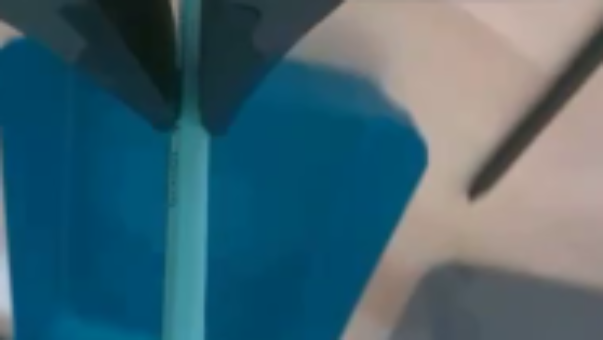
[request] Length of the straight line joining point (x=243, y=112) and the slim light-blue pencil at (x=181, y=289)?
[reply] 20.8 cm.
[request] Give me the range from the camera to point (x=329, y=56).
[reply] 27.8 cm.
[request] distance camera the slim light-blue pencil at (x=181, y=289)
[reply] 9.0 cm.
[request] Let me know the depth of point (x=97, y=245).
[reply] 33.7 cm.
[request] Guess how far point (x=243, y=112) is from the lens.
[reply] 29.1 cm.
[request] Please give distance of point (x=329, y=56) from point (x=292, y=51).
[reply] 1.9 cm.
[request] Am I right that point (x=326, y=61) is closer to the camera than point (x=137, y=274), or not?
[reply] Yes.
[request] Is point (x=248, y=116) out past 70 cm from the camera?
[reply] No.
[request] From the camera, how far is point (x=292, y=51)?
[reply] 27.5 cm.
